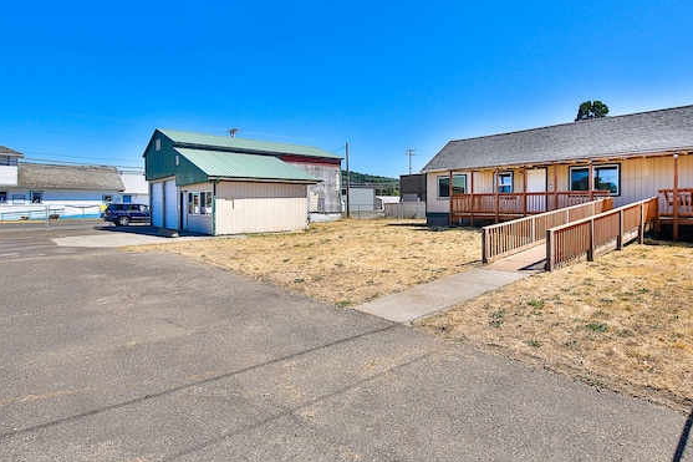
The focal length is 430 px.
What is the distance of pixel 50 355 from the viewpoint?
16.1 ft

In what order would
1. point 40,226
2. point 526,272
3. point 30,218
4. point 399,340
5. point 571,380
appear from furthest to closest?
point 30,218, point 40,226, point 526,272, point 399,340, point 571,380

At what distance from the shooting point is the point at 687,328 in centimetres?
522

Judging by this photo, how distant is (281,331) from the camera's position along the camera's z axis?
5697mm

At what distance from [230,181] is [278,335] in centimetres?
1598

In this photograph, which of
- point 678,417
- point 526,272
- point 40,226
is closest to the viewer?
point 678,417

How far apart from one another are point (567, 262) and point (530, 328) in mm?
4665

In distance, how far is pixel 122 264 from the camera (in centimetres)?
1173

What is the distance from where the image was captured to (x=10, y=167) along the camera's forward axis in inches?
1604

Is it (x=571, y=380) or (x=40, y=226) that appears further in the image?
(x=40, y=226)

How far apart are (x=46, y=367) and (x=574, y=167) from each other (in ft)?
63.4

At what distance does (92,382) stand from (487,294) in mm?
5764

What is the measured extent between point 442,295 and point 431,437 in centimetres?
430

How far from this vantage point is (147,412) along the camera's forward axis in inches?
140

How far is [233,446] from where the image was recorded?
3.06 m

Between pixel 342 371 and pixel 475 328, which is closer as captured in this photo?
pixel 342 371

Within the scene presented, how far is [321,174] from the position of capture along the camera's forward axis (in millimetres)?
34827

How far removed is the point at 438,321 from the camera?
5.95 meters

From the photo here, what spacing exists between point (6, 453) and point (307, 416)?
6.78 feet

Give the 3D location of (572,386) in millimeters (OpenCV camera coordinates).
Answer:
(2091, 1434, 3915)

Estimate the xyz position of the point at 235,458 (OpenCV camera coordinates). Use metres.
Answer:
(-0.75, 1.53, 2.92)

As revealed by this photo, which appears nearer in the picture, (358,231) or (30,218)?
(358,231)

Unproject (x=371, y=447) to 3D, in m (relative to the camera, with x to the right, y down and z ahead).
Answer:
(0.18, 1.53, 3.04)
